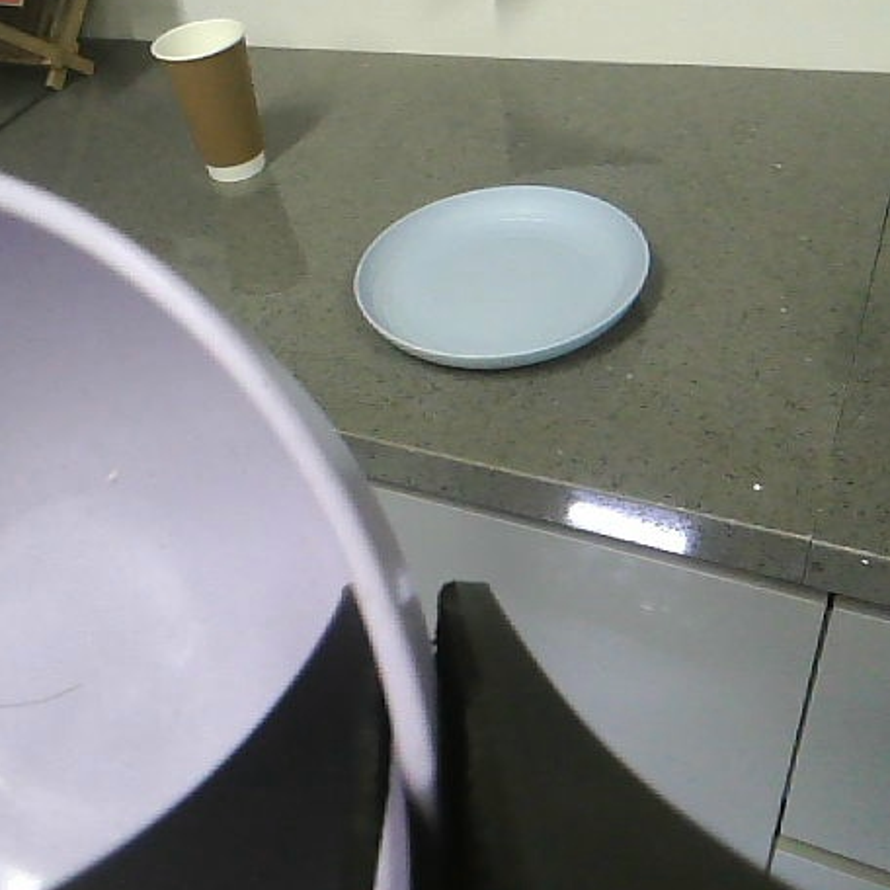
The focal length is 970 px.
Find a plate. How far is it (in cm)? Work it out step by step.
Pixel: (500, 276)
Endpoints: (354, 278), (647, 278)
Span in the image = 647 - 354 = 293 px
Real span ≈ 22.2 cm
Distance from the camera = focal length × real span / span in the image = 970 × 22.2 / 293 = 73.5 cm
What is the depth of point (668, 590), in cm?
63.8
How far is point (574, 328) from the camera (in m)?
0.71
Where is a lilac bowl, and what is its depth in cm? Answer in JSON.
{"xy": [34, 563], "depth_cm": 16.0}
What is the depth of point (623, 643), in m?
0.70
